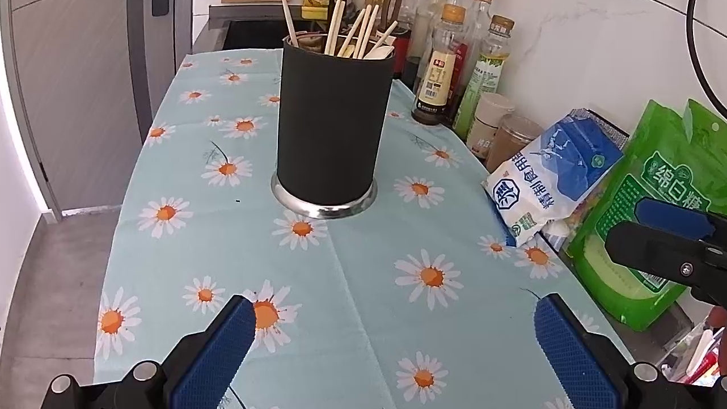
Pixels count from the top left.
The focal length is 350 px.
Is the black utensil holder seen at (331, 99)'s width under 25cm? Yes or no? yes
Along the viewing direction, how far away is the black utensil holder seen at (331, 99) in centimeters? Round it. 28
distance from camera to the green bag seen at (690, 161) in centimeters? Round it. 25
